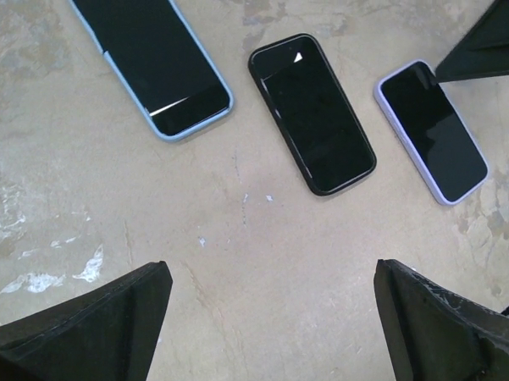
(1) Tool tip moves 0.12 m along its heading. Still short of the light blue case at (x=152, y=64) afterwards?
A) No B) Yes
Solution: B
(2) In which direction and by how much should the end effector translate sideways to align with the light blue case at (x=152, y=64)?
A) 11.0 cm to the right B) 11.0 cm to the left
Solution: B
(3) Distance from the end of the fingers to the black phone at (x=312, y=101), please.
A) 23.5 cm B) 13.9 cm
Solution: A
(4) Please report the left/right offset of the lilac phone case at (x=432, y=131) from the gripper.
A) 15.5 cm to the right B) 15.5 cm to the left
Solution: A
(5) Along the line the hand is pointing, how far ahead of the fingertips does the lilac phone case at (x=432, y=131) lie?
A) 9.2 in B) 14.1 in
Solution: A
